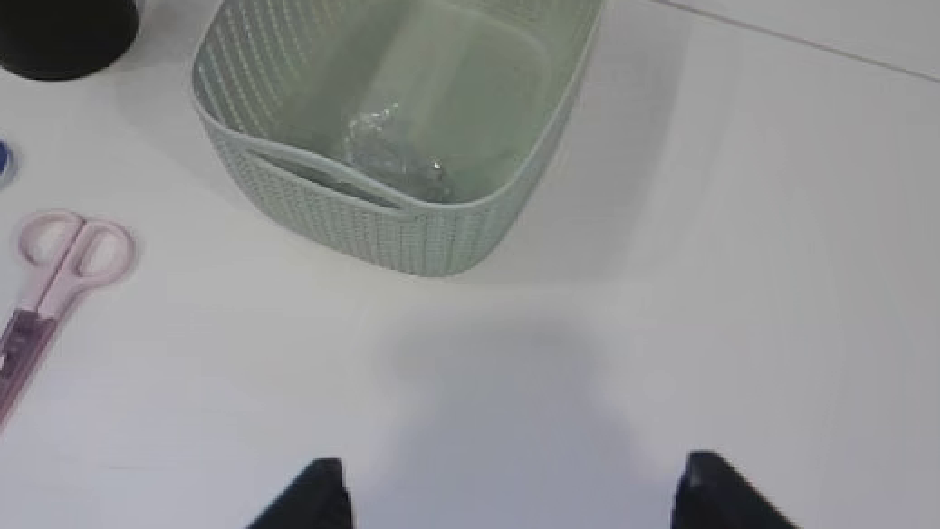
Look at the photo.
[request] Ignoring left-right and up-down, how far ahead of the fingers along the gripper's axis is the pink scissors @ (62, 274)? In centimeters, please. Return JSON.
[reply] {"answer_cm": 29.0}
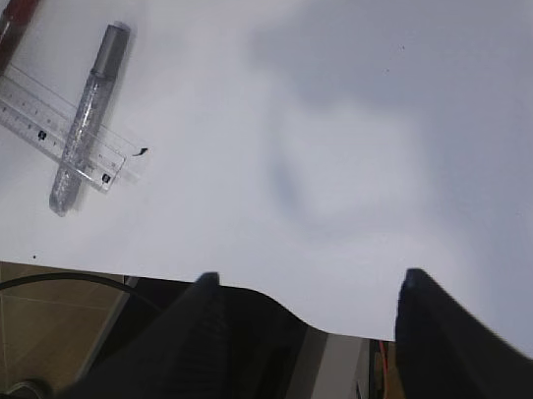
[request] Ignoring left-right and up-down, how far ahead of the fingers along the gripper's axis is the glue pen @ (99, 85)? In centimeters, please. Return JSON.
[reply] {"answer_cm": 20.6}
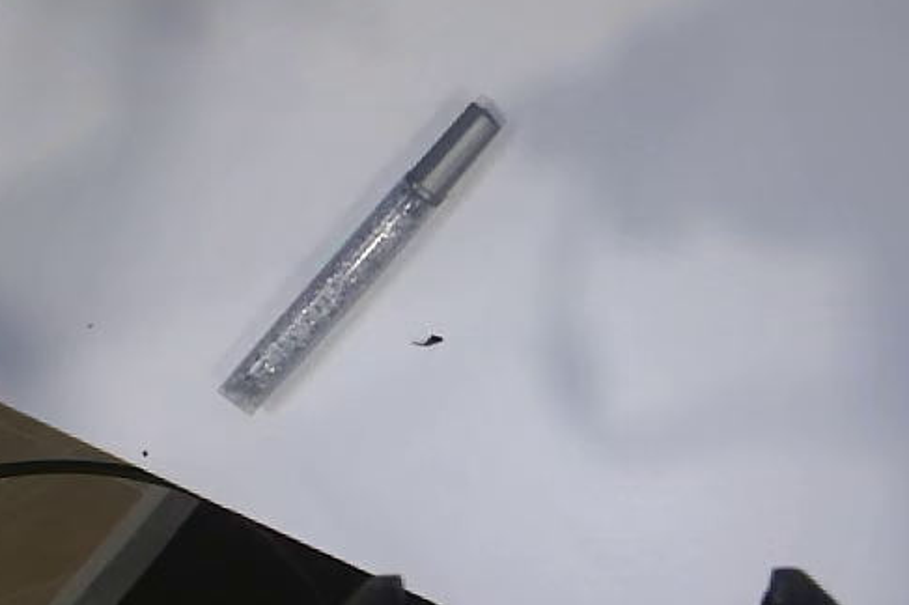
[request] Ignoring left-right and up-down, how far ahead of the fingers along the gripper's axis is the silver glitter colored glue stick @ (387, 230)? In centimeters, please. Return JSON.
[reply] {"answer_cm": 19.3}
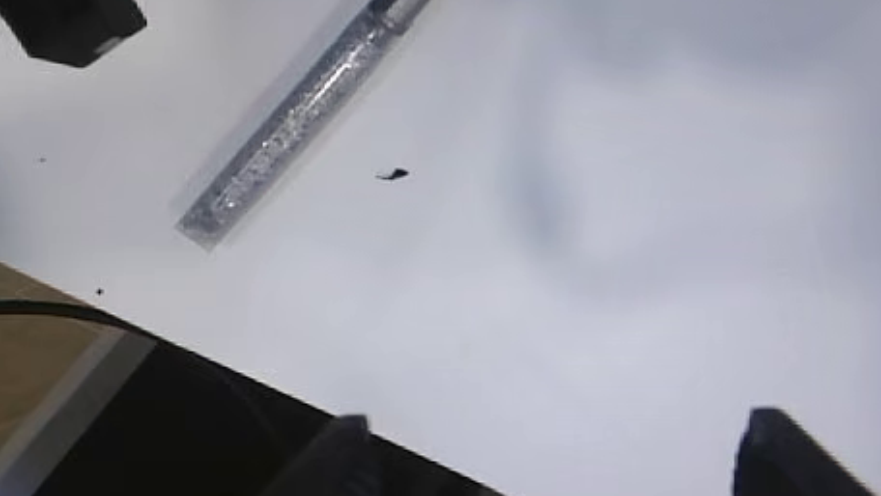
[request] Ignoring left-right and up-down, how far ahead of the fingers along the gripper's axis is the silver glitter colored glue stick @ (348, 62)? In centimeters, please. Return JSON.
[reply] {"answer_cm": 19.2}
